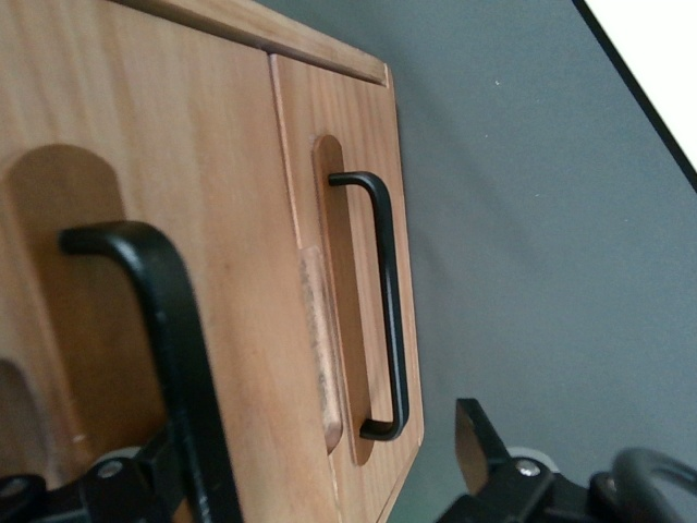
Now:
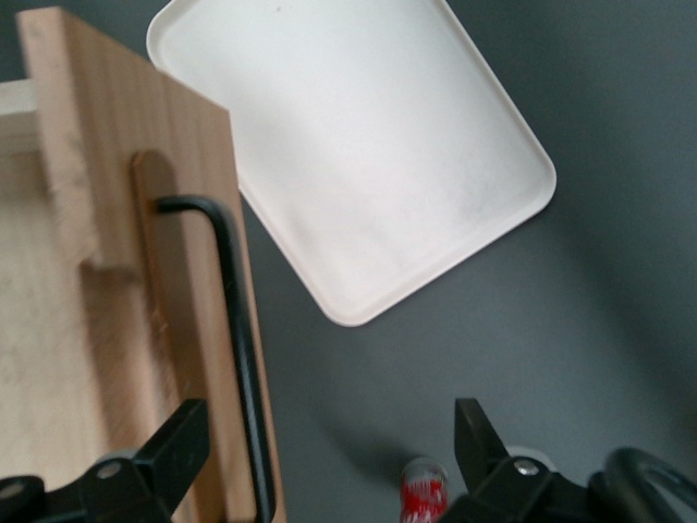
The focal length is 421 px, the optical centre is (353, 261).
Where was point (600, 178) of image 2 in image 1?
out of view
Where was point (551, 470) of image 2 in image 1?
on the gripper
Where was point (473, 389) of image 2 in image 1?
out of view
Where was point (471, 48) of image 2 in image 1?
out of view
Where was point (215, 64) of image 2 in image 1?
out of view
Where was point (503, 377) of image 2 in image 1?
out of view
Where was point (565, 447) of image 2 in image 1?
out of view
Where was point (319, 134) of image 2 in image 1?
out of view
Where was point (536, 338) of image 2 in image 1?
out of view
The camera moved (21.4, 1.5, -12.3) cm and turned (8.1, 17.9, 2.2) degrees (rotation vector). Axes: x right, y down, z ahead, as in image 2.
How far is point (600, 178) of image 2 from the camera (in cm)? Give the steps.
Same point in image 1: out of view, so can't triangulate
Estimated depth ≈ 39.9 cm
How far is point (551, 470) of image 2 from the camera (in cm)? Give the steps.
Same point in image 1: it moves with the camera, so can't triangulate
Estimated depth ≈ 9.7 cm
